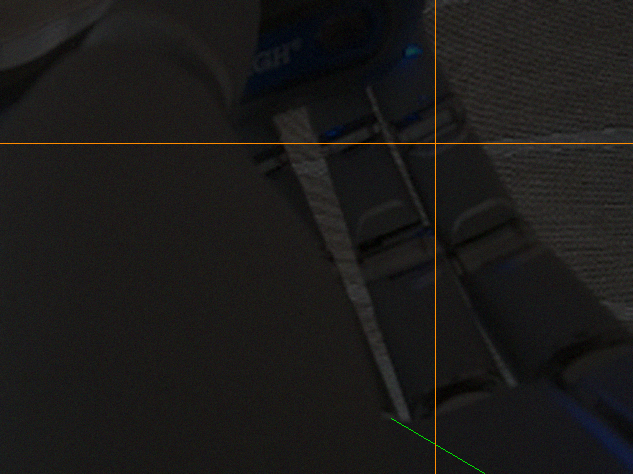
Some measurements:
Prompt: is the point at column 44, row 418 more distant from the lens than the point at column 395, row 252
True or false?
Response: false

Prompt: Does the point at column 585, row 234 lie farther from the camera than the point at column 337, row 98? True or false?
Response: true

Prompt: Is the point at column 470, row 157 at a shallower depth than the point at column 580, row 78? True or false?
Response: true

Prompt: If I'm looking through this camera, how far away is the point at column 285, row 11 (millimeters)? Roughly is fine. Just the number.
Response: 113

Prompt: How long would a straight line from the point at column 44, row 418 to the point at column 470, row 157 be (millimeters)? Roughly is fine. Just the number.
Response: 93

